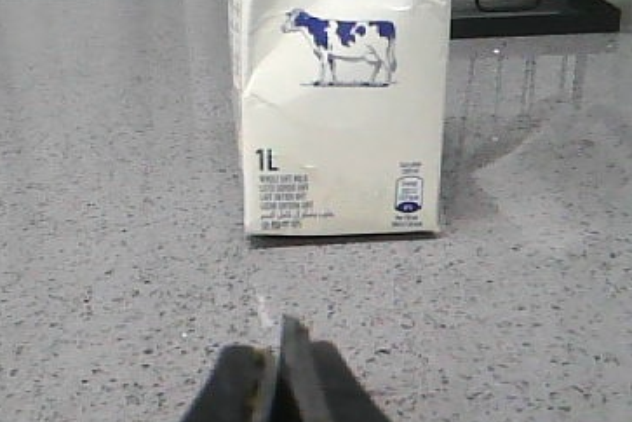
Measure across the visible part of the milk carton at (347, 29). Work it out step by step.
True span ≈ 7.3 cm
Endpoints: (230, 29), (448, 29)
Span in the image = 448 - 230 = 218 px
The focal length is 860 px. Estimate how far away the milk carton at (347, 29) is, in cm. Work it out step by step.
Distance = focal length · true span / span in the image = 860 · 7.3 / 218 = 28.8 cm
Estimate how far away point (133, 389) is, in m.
0.249
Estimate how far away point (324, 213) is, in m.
0.315
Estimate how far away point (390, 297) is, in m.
0.289
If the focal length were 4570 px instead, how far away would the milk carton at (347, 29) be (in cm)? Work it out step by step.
Distance = focal length · true span / span in the image = 4570 · 7.3 / 218 = 153.0 cm
